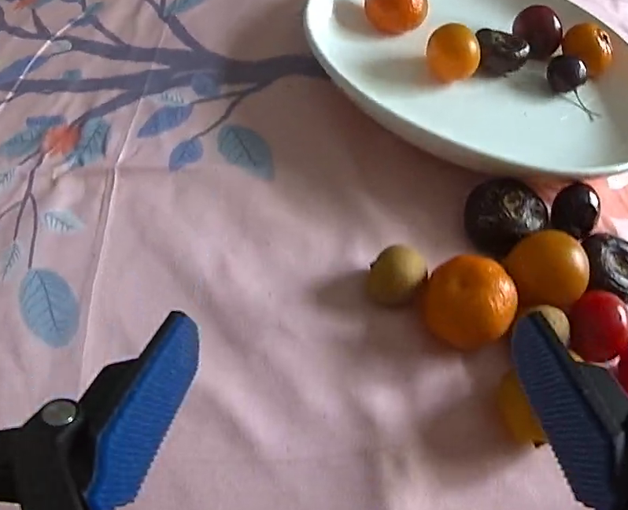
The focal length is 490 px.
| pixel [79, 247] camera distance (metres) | 0.209 |
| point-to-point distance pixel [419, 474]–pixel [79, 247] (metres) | 0.175 |
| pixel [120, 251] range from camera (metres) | 0.209 |
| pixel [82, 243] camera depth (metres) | 0.210 |
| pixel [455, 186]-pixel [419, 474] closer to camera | pixel [419, 474] |
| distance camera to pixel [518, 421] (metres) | 0.158 |
